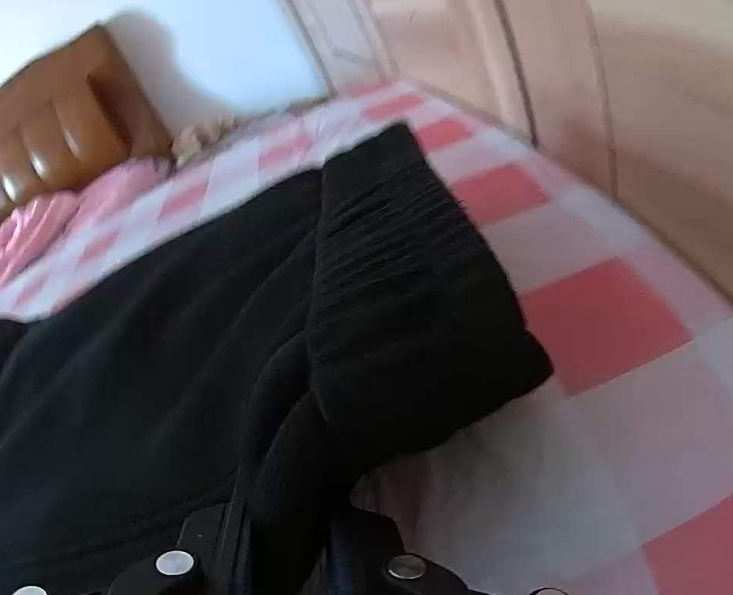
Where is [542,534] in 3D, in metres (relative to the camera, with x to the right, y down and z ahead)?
(0.058, 0.072, 0.130)

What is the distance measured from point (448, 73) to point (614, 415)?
35.1 centimetres

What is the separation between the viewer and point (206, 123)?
1691mm

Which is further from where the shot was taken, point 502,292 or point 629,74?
point 629,74

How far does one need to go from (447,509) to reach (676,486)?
0.266 ft

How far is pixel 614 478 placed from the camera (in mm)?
136

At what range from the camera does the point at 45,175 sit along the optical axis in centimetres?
145.0

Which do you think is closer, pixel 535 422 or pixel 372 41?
pixel 535 422

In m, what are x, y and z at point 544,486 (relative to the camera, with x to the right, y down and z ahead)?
(0.062, 0.060, 0.142)

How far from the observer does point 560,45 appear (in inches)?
8.46

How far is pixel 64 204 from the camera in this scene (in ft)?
4.10

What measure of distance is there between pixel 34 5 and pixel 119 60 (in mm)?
469

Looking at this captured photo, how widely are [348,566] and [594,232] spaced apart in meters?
0.21

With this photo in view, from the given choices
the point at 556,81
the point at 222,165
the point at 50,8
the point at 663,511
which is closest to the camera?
the point at 663,511

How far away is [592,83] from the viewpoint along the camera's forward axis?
20.7cm

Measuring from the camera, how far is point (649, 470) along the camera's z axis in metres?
0.13

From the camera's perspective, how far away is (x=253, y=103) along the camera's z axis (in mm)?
1695

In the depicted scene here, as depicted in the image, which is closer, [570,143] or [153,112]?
[570,143]

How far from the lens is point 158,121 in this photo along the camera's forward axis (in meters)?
1.60

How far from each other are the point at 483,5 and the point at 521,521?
0.978 feet

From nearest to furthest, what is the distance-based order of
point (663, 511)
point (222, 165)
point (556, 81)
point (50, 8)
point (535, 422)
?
point (663, 511) → point (535, 422) → point (556, 81) → point (222, 165) → point (50, 8)

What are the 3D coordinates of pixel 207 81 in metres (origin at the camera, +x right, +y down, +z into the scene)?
(-0.566, -0.841, 1.606)

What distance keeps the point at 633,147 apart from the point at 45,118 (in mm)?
1853
